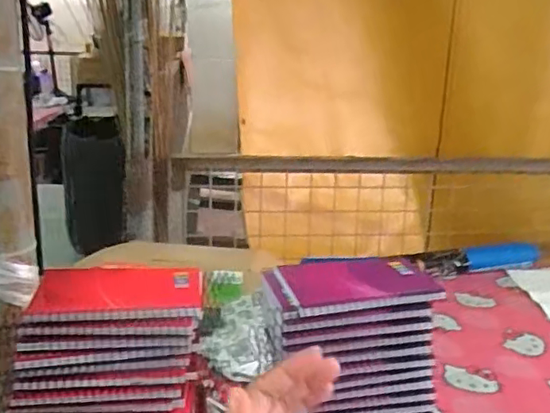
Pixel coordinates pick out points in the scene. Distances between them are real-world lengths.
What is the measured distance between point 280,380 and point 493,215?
115.8 centimetres

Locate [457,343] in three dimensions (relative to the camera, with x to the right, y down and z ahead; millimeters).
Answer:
(301, 226, 944)

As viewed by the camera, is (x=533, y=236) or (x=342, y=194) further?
(x=533, y=236)

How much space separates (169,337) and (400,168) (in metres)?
0.914

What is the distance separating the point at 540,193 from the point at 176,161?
858 mm

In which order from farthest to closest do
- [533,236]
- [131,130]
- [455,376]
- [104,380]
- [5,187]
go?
[533,236], [131,130], [455,376], [5,187], [104,380]

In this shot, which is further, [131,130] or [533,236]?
[533,236]

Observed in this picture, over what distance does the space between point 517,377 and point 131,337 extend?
670mm

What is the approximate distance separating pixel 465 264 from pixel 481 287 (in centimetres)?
7.2

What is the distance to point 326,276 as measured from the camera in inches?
20.52

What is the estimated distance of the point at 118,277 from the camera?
1.576ft

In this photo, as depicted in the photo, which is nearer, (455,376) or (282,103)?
(455,376)

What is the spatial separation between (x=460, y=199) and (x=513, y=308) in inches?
12.19

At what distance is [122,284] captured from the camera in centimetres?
47.6

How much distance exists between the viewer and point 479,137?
5.997 ft

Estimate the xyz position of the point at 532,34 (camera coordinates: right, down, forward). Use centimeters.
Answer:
(75.3, -50.2, 167.1)

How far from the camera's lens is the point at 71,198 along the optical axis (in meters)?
1.580

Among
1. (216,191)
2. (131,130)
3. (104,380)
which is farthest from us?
(216,191)

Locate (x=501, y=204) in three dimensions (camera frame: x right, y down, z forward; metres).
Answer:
(0.537, -0.005, 1.354)

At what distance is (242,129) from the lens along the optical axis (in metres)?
1.313

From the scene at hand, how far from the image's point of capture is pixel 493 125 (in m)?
1.803

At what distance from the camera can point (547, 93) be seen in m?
1.738

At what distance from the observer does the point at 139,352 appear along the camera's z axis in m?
0.443
